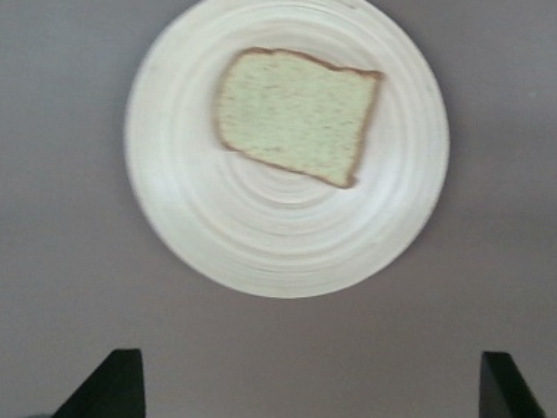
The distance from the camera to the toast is 54 cm.
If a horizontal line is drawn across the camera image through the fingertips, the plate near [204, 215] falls above it.
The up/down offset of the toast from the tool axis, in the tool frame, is 8 cm up.
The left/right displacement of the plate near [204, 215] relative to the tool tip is 13 cm left.
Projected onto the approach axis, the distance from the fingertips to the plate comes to 39 cm.
